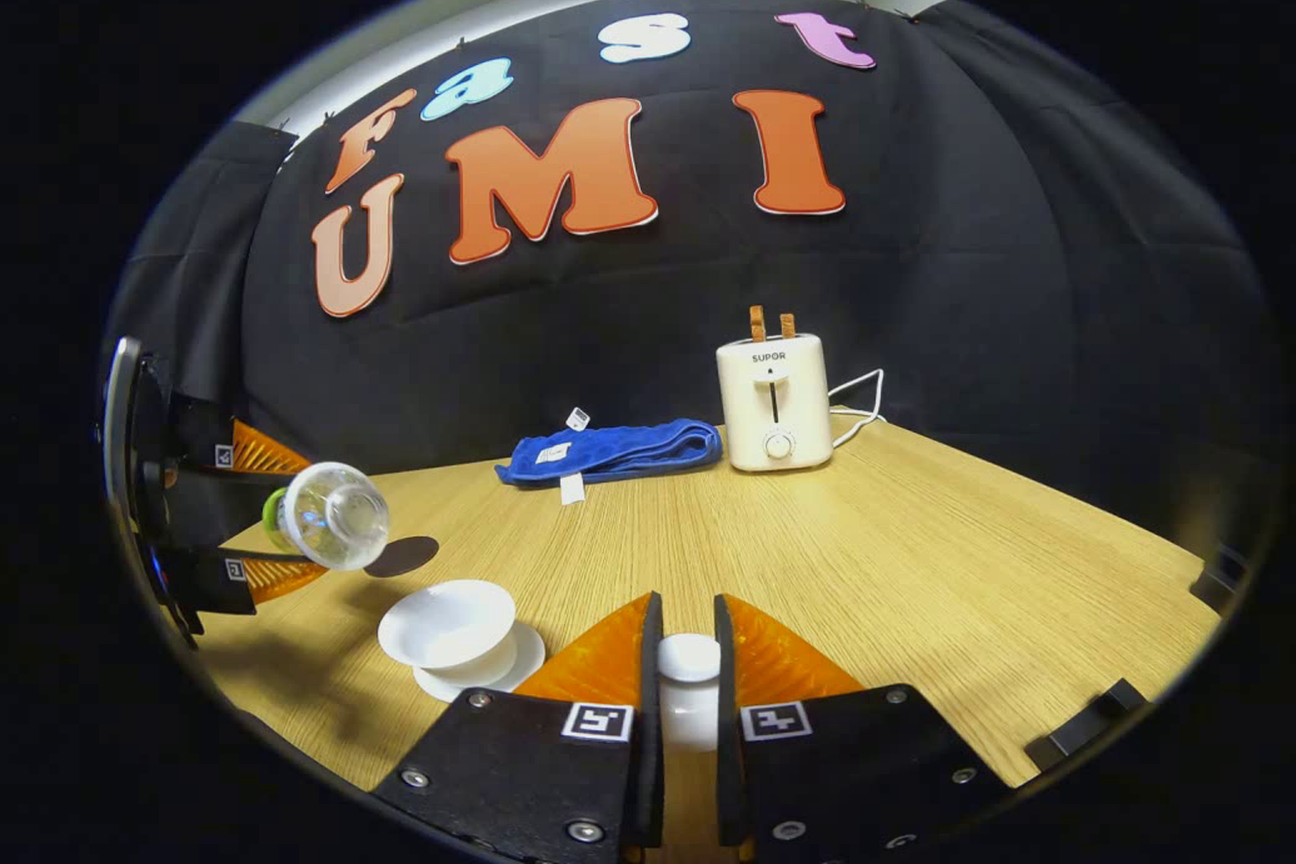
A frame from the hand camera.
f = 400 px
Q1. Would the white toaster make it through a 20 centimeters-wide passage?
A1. Yes.

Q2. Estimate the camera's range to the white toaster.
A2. 43.7 centimeters.

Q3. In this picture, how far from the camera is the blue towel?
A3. 54.8 centimeters.

